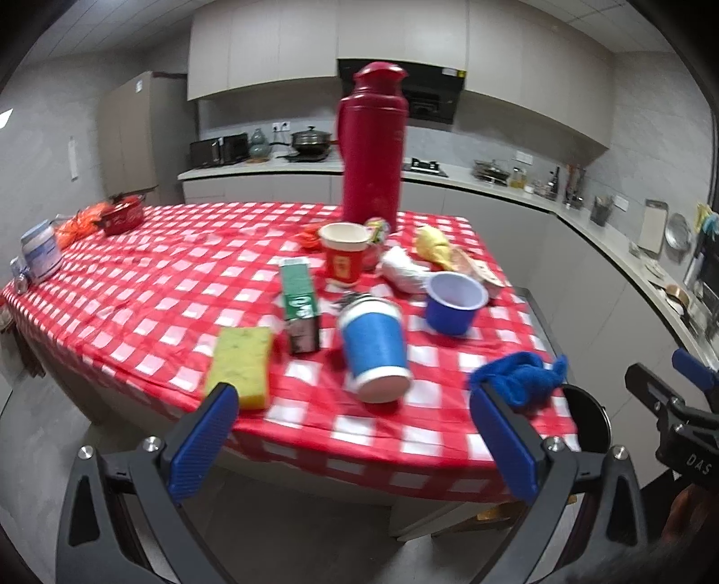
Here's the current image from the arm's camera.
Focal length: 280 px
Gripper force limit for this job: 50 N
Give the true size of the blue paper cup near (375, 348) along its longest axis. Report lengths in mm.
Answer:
about 105mm
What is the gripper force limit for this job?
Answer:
50 N
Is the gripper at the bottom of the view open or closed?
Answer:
Open
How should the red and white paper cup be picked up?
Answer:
Grip it lightly so it isn't crushed.
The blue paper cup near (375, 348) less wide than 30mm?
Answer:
no
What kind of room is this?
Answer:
It is a kitchen with pale cabinets and a counter along the walls.
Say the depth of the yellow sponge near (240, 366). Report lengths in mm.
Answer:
about 248mm
